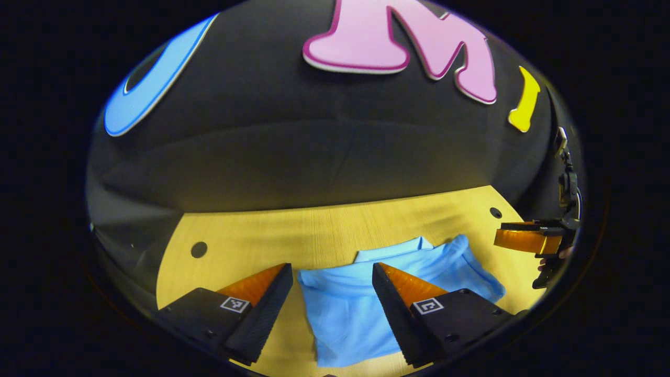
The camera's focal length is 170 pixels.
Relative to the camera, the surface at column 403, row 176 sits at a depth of 328 mm.
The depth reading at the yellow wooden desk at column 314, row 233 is 353 mm.
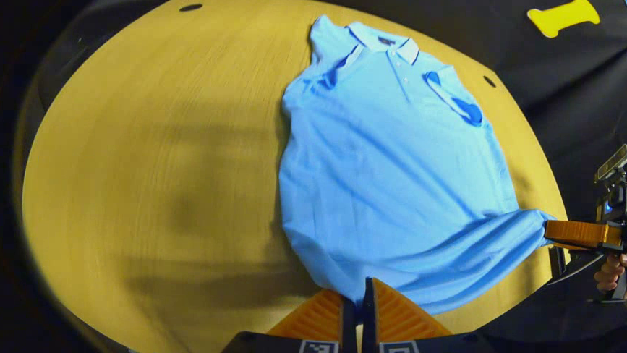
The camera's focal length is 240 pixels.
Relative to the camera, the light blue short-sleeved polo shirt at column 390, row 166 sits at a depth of 230 mm.
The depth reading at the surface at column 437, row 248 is 195 mm.
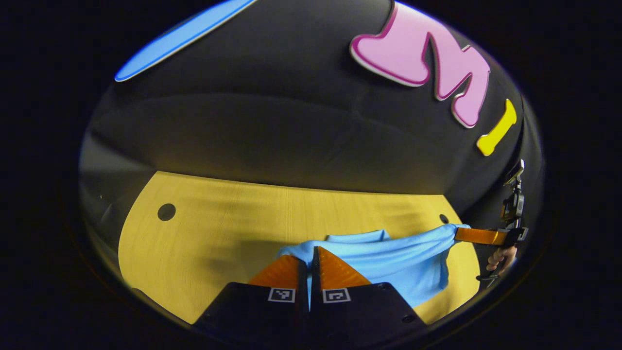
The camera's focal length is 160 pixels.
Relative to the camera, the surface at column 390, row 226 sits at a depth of 353 mm.
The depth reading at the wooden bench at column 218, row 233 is 252 mm.
